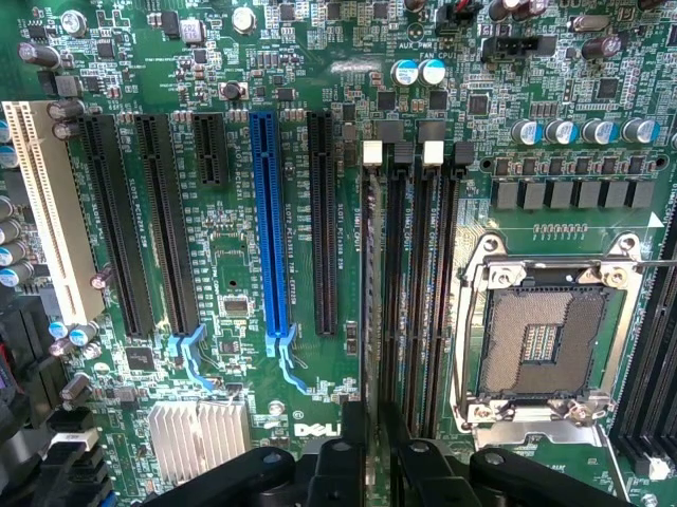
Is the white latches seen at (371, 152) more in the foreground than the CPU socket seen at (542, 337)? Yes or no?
Yes

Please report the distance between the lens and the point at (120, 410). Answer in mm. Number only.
203

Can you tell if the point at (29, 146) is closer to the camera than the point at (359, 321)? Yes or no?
Yes

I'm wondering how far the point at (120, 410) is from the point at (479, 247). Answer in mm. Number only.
186

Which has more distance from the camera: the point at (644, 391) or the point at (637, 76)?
point at (644, 391)

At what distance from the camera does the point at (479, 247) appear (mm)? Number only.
169

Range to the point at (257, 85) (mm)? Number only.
149

